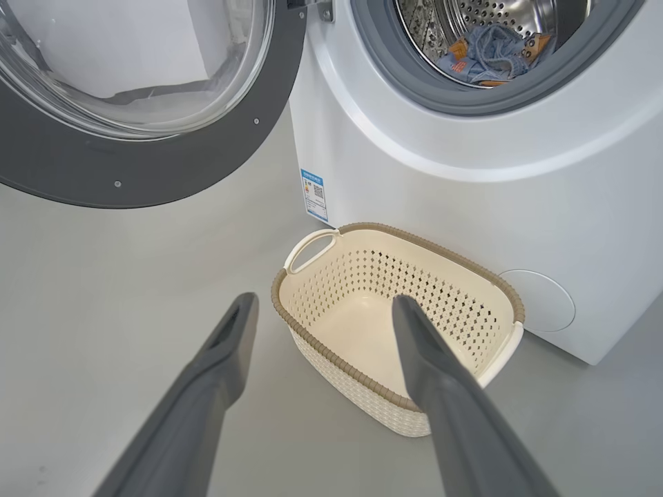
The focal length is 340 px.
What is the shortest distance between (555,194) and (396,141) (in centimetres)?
21.0

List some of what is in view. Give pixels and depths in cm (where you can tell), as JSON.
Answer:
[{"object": "clothes", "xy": [487, 51], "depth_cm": 46.7}, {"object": "basket", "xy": [424, 246], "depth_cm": 47.6}, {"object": "door", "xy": [79, 173]}, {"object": "grey-blue gasket", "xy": [426, 96], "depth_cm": 42.3}, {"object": "steel drum", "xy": [494, 14]}]

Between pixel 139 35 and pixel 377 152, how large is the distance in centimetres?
32.2

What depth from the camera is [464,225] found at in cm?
46.4

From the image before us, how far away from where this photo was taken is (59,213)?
84.1cm

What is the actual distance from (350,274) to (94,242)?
60.1 centimetres

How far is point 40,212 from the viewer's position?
2.798 ft

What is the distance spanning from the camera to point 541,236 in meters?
0.396

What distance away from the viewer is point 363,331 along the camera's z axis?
0.528 metres

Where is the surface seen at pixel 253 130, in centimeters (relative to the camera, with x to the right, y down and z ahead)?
(-11.1, -16.8, 48.1)

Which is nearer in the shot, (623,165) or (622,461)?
(623,165)

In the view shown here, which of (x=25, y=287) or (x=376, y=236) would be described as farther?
(x=25, y=287)

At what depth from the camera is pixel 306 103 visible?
55.3 cm

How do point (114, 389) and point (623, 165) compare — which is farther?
point (114, 389)

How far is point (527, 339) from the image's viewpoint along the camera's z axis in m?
0.494

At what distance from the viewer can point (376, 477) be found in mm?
377

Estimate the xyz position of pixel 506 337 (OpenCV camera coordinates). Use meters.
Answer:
(0.189, 0.096, 0.376)

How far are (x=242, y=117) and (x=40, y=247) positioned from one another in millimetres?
637
